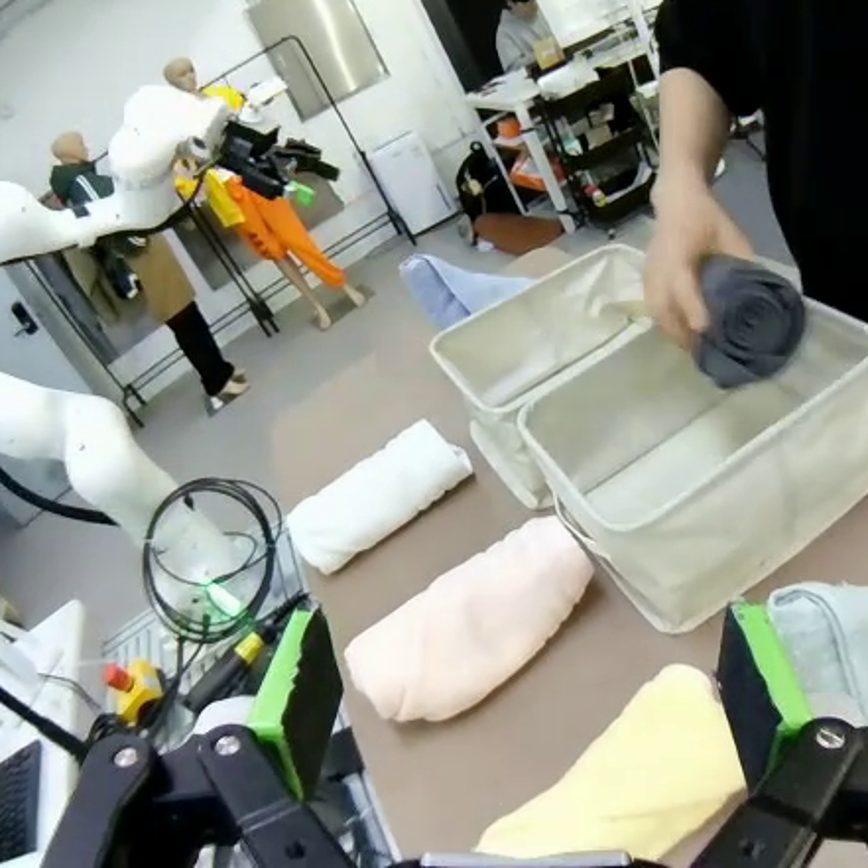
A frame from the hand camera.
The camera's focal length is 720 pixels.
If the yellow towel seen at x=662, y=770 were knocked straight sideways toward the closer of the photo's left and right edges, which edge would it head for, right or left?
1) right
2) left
1) right

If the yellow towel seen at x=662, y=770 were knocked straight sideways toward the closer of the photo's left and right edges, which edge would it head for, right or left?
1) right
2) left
1) right

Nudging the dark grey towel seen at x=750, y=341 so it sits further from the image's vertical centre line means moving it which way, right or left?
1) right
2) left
1) right

